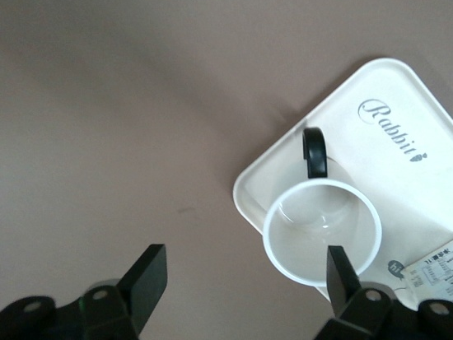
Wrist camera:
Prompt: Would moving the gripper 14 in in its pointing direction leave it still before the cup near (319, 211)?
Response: No

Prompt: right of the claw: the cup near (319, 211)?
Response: Yes

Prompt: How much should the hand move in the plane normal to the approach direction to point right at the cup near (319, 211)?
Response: 2.6 in right / 0.9 in down

